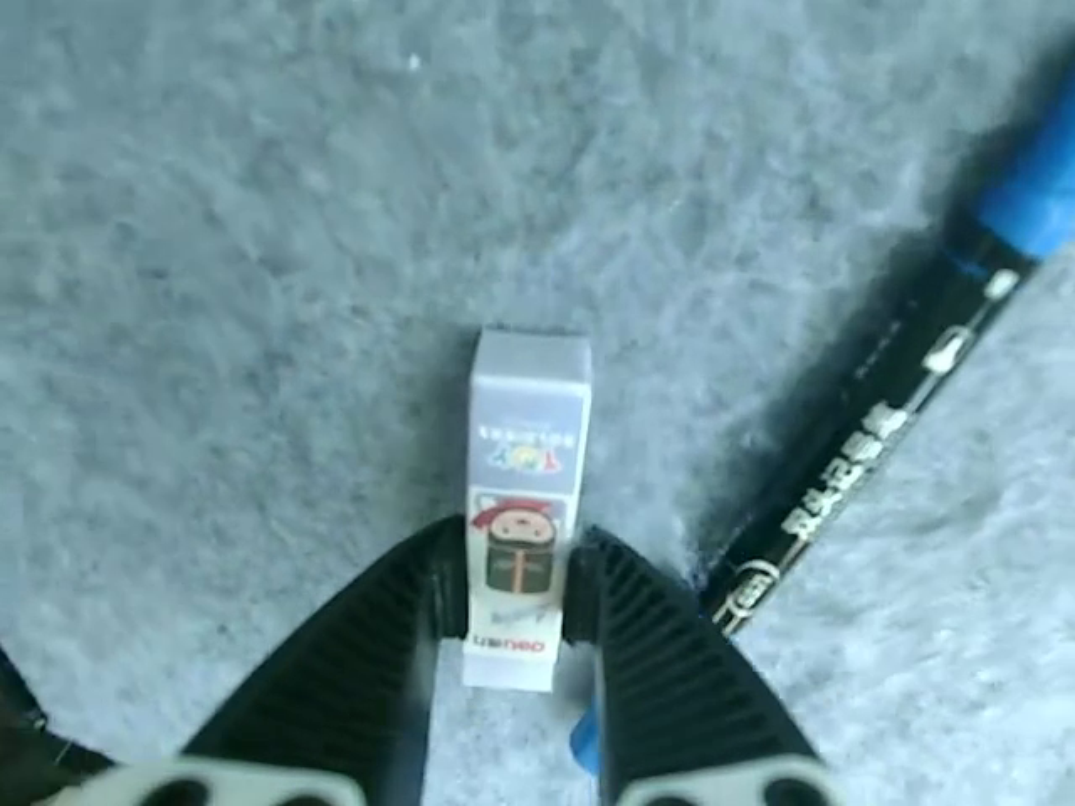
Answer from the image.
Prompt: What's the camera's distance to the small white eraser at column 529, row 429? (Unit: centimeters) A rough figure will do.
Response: 10 centimeters

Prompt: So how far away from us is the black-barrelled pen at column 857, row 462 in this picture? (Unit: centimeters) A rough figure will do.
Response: 11 centimeters

